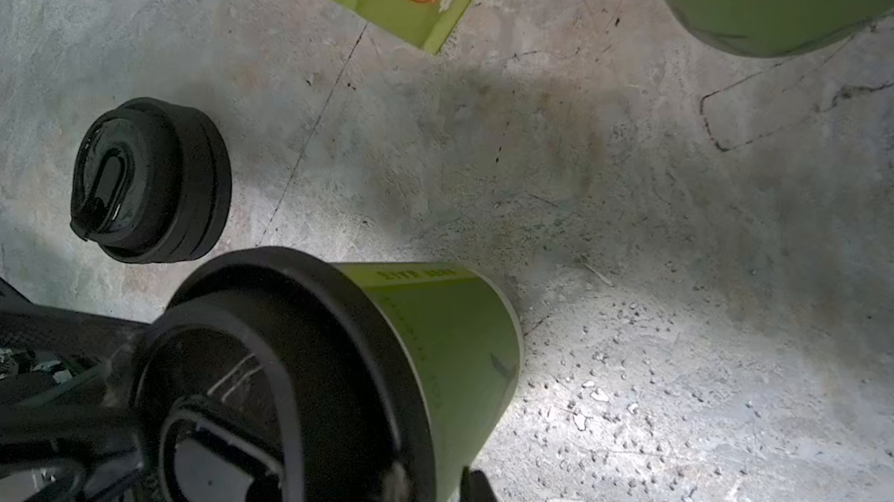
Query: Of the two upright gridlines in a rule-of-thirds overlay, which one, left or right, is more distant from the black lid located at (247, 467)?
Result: Right
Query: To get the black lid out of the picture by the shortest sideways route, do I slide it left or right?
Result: Left
